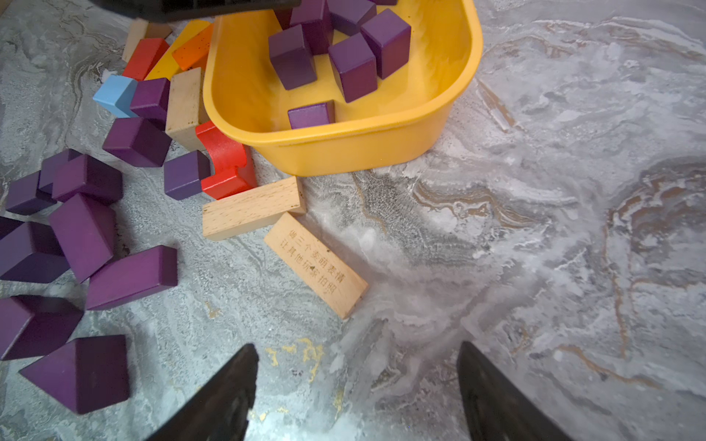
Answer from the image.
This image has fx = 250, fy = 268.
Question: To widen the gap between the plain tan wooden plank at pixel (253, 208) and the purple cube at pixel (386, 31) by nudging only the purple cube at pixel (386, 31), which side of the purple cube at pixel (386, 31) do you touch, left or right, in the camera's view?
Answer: left

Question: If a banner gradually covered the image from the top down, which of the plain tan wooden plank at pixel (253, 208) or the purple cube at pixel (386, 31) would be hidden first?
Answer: the purple cube

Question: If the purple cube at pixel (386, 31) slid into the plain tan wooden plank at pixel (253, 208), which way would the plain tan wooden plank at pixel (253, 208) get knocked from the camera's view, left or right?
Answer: left

